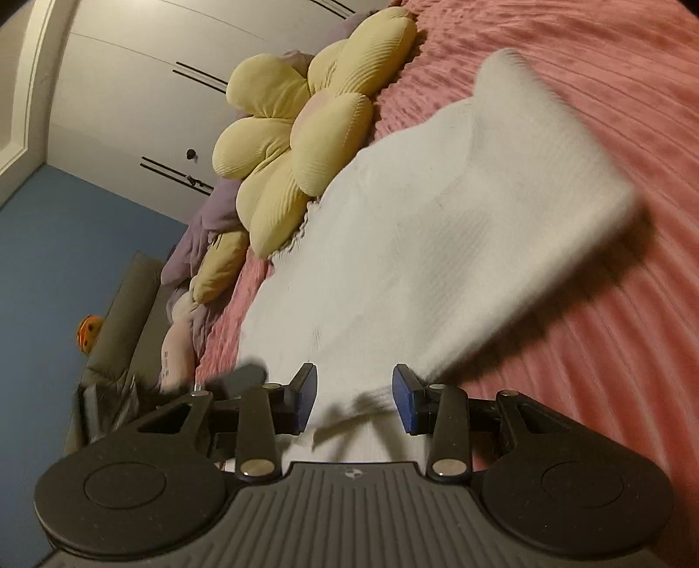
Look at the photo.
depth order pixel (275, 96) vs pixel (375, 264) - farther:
Pixel (275, 96).
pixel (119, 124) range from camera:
166.4 cm.
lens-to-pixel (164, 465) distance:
5.0 cm.
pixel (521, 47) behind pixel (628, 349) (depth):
8.5 cm.
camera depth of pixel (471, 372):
13.3 cm.
